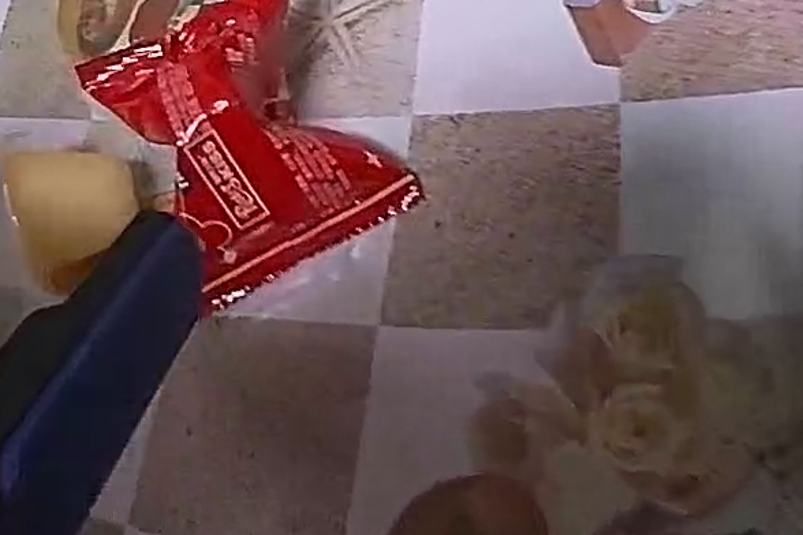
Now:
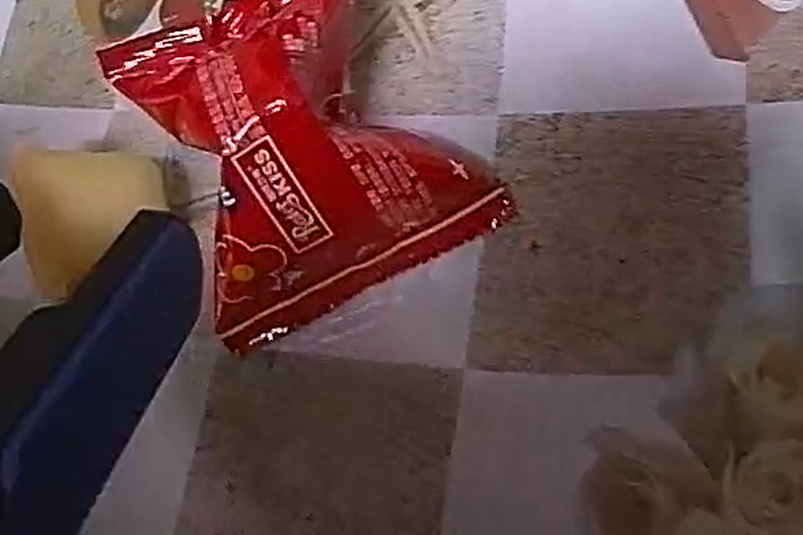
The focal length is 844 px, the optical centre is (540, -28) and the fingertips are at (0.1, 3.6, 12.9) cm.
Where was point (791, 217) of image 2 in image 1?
[654, 198]
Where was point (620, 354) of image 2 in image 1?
[506, 312]
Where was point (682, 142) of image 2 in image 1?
[564, 136]
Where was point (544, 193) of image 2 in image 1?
[447, 180]
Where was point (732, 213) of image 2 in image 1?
[604, 195]
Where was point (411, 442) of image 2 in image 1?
[334, 388]
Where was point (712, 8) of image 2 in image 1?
[594, 22]
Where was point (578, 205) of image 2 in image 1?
[475, 190]
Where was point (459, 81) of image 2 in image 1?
[380, 88]
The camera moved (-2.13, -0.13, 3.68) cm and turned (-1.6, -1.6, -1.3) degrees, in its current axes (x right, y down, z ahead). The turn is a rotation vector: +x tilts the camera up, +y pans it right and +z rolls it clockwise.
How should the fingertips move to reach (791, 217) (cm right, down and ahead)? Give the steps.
Match in image 1: (654, 198)
Lens distortion: too large to triangulate
Estimated depth ~ 17.5 cm
Right of the camera ~ 5.5 cm
Down from the camera ~ 5.4 cm
Offset = (right, down, depth) - fingertips = (5.5, 5.4, 17.5) - (0.1, 3.6, 12.9) = (5.4, 1.8, 4.6) cm
Would the fingertips close on that exact spot? no
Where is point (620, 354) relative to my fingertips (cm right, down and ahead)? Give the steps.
Match in image 1: (506, 312)
Lens distortion: too large to triangulate
Estimated depth ~ 16.2 cm
Right of the camera ~ 1.7 cm
Down from the camera ~ 7.9 cm
Offset = (right, down, depth) - fingertips = (1.7, 7.9, 16.2) - (0.1, 3.6, 12.9) = (1.6, 4.3, 3.3) cm
Would the fingertips close on that exact spot? no
